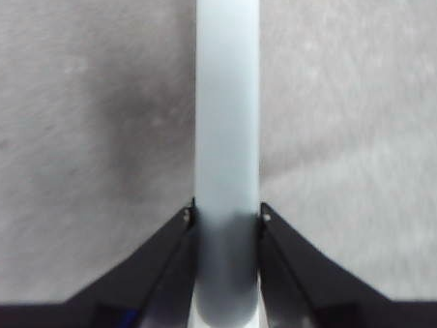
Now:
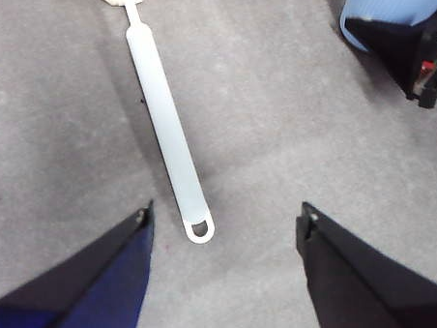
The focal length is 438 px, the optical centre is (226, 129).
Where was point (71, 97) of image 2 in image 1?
[150, 68]
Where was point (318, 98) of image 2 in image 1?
[420, 89]
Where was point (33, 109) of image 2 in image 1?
[111, 79]
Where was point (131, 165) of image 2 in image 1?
hidden
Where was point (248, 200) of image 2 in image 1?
[333, 199]
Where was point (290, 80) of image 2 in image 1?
[389, 66]
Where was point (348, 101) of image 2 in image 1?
out of view
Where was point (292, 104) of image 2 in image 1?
[390, 94]
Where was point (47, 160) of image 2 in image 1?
[123, 135]
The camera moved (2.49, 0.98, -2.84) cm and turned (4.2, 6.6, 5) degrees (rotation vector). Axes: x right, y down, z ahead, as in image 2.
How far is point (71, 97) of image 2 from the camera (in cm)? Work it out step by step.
Match in image 1: (150, 68)
Lens distortion: small
Without the rotation = (150, 68) rotated by (-4.2, -6.6, -5) degrees = (94, 108)
Parallax in x = 94 - 71 = 23 px
Pixels from centre = 94 - 226 = -132 px
Depth = (focal length · move right - pixels from centre · move ahead) / parallax = (438 · 2.49 - (-132) · (-2.84)) / 23 = (1090.62 - 374.88) / 23 = 715.74 / 23 = 31.1 cm
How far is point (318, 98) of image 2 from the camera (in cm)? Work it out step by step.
Match in image 1: (420, 89)
Lens distortion: small
Without the rotation = (420, 89) rotated by (-4.2, -6.6, -5) degrees = (359, 108)
Parallax in x = 359 - 318 = 41 px
Pixels from centre = 359 - 226 = 133 px
Depth = (focal length · move right - pixels from centre · move ahead) / parallax = (438 · 2.49 - 133 · (-2.84)) / 41 = (1090.62 - (-377.72)) / 41 = 1468.34 / 41 = 35.8 cm
